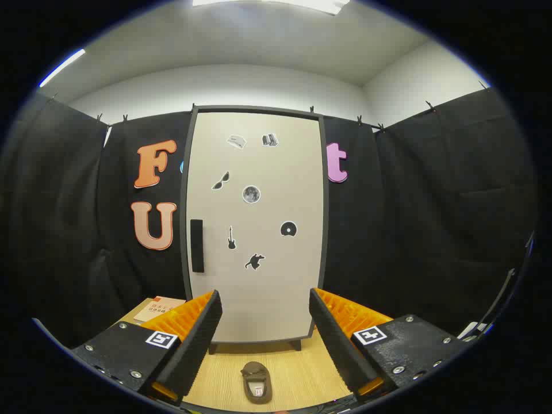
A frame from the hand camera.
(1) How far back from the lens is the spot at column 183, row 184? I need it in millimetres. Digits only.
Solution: 409
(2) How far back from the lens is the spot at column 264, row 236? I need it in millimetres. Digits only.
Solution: 438
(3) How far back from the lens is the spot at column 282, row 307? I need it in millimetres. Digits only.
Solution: 437
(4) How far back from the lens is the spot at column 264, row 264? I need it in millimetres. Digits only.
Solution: 434
